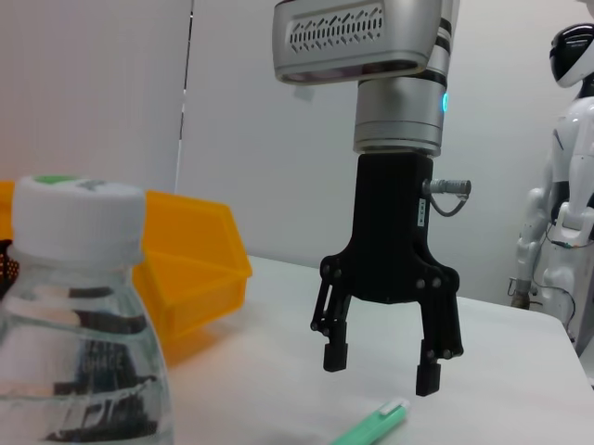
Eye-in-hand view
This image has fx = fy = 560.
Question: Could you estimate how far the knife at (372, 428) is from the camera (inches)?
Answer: 15.0 in from the camera.

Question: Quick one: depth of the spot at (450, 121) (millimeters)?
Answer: Roughly 2434 mm.

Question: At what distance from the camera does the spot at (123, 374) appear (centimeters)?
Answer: Looks like 15.8 cm.

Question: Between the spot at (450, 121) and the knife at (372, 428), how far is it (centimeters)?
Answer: Straight line: 222.4 cm.

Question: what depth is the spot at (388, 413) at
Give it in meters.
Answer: I'd estimate 0.400 m.

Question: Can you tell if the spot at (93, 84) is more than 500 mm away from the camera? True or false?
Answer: true

